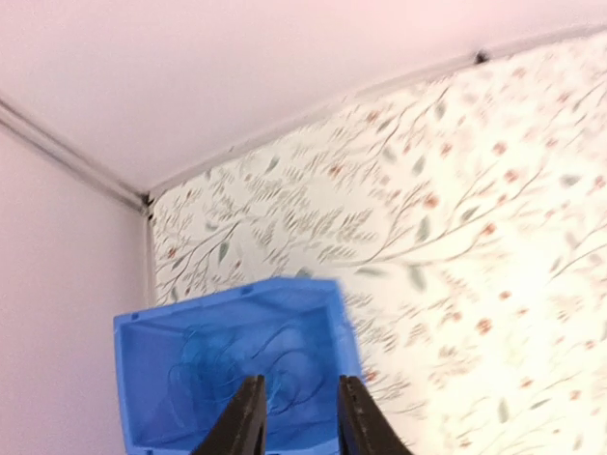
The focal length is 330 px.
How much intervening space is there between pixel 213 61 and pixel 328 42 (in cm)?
14.4

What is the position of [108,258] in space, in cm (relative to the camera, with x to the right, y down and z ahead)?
(-30.2, 4.9, 44.9)

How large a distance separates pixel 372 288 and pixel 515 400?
201mm

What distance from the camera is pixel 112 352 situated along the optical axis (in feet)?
1.27

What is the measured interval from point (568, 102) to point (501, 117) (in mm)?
117

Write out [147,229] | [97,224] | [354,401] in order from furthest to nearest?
[147,229], [97,224], [354,401]

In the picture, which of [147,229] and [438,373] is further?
[147,229]

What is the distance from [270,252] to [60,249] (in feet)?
0.95

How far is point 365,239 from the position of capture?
1.212 ft

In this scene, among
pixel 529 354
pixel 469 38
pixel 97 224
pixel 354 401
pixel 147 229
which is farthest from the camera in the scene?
pixel 147 229

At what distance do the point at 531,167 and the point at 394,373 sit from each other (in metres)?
0.29

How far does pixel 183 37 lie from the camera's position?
0.31 meters

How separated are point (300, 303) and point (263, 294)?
6.4 centimetres

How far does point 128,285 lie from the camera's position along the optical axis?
0.47 meters

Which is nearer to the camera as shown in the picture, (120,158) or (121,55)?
(121,55)

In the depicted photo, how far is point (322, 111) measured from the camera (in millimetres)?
456

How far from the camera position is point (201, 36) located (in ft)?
1.04

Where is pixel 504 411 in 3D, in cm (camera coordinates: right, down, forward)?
(20.2, 18.5, 25.4)

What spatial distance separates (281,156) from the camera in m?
0.45

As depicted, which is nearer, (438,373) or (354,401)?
(354,401)

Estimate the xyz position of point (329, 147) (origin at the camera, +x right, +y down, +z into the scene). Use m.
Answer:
(0.035, -0.106, 0.428)

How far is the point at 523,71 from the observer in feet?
1.21

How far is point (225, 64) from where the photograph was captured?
0.36m
